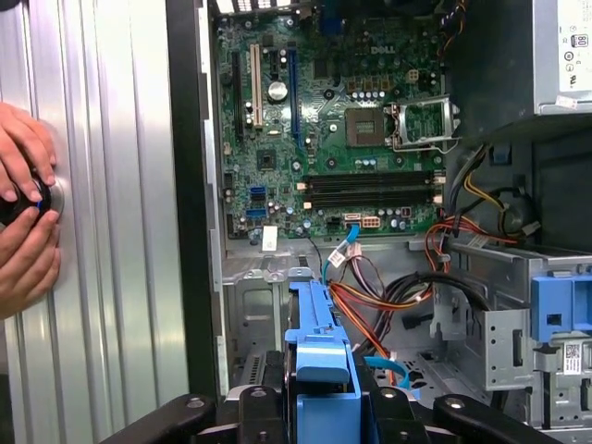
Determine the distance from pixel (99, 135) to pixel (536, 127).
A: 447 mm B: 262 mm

A

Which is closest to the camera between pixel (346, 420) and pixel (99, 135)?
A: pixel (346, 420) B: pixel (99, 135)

A

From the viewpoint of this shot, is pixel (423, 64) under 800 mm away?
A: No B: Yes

B

